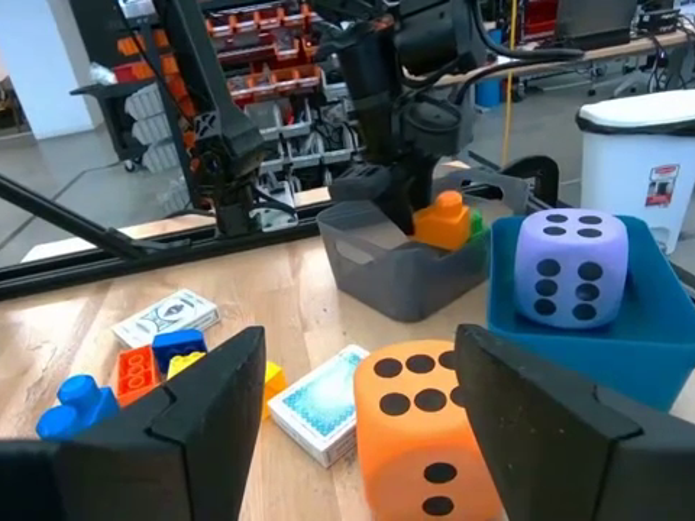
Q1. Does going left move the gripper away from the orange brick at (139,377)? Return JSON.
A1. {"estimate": false}

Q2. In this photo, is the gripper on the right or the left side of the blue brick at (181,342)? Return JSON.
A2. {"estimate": "right"}

